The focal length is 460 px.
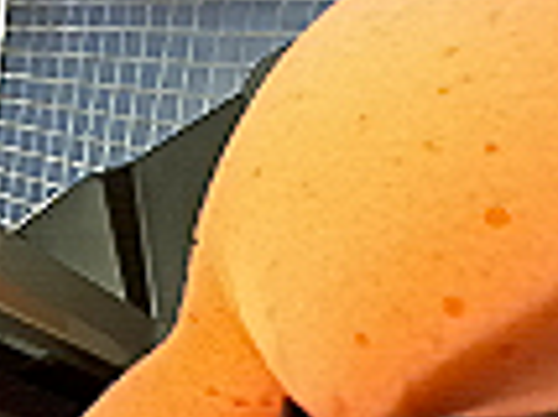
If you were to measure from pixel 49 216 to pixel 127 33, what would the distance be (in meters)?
0.44

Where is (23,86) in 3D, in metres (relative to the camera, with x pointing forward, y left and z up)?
(0.926, 0.538, 0.258)

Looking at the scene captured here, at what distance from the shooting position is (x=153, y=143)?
30.94 inches

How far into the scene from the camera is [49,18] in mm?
892

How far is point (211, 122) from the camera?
467mm

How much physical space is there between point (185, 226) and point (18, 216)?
25.98 inches

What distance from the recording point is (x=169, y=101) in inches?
30.38

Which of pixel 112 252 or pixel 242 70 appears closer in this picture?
pixel 112 252

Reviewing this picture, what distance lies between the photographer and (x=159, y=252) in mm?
473

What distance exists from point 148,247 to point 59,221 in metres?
0.11

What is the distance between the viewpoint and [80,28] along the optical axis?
0.86 meters

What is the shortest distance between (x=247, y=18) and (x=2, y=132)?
0.62m

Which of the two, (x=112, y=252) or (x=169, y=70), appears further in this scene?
(x=169, y=70)

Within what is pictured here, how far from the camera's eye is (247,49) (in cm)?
71.1

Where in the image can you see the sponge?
[456, 195]

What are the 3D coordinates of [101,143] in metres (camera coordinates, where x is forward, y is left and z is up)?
(0.838, 0.333, 0.123)

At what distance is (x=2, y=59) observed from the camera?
0.95 meters

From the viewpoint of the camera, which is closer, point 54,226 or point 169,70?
point 54,226
